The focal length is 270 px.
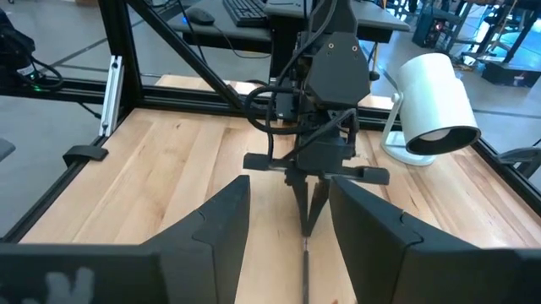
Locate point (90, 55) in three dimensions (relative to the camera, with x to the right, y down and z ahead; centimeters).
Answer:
(-183.2, -101.4, 280.7)

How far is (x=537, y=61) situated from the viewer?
11.960 ft

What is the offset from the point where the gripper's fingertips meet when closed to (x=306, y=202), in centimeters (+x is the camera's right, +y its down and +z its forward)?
(3.9, 4.5, 24.8)

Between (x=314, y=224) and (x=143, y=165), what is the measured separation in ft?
0.920

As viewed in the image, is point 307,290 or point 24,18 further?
point 24,18

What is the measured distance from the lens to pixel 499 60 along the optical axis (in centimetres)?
358.7

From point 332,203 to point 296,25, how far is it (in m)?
0.861

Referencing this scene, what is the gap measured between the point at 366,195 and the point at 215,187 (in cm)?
35.0

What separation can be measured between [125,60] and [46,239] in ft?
1.104

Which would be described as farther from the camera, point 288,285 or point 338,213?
point 288,285

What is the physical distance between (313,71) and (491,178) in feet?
1.477

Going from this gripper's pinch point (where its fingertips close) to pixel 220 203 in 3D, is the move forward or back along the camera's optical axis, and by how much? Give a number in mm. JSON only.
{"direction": "back", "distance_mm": 29}

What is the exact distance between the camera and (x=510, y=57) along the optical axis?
3591 mm

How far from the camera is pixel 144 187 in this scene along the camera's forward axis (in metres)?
0.401

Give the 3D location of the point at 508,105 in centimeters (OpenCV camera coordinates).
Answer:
(262.5, -51.7, 295.9)

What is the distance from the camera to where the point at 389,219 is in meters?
0.069

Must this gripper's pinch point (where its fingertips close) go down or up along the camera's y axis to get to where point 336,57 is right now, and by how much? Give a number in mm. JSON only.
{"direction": "up", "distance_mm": 117}

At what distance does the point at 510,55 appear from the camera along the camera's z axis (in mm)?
3591

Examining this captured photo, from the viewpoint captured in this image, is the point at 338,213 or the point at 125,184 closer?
the point at 338,213

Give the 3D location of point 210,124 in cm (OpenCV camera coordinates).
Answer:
(-11.6, -5.8, 55.0)

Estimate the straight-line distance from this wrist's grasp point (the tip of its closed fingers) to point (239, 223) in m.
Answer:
0.031

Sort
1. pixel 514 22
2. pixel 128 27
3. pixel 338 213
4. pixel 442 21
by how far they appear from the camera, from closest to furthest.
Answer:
1. pixel 338 213
2. pixel 128 27
3. pixel 514 22
4. pixel 442 21

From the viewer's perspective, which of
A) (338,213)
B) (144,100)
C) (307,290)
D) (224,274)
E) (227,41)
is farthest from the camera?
(227,41)

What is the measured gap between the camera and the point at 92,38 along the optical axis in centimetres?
320.7

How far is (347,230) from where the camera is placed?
0.087 m

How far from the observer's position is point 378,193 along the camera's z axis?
44.0 cm

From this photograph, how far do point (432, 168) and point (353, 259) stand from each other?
510mm
